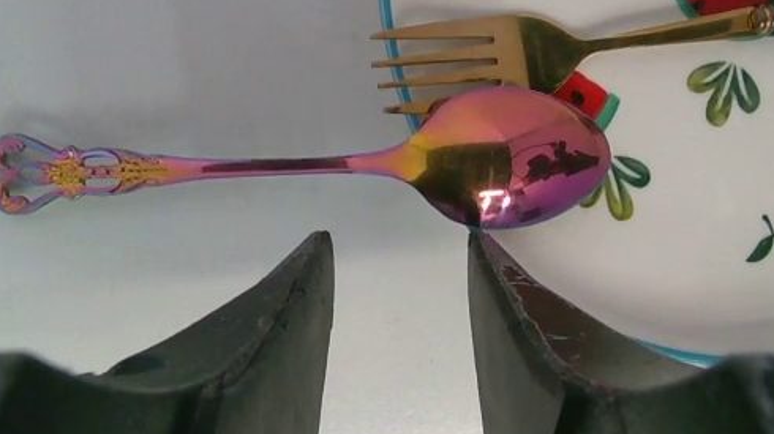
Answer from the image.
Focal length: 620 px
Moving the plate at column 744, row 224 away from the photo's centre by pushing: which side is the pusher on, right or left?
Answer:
left
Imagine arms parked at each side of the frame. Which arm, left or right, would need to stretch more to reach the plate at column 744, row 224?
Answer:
left
